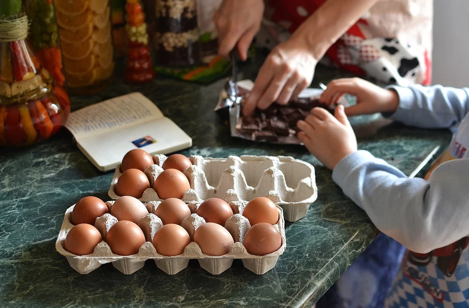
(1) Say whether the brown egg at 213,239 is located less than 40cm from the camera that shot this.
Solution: no
